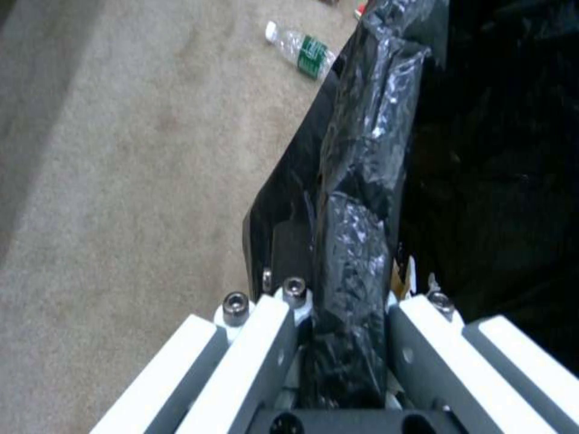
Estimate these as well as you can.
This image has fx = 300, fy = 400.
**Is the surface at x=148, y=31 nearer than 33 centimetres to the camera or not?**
Nope.

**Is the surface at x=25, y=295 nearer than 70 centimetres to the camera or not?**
Yep.

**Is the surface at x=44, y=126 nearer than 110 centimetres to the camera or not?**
Yep.

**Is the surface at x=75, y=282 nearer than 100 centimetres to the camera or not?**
Yep.

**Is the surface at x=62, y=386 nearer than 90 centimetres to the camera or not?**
Yep.

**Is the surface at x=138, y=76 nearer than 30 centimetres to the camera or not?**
Nope.

